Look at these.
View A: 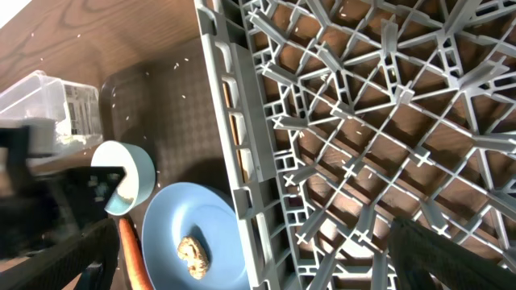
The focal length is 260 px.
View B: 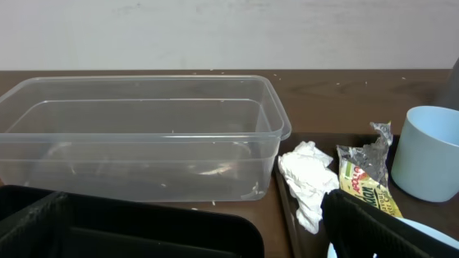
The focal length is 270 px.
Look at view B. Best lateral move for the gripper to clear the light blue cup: left.
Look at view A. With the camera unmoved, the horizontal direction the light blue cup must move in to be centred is right.
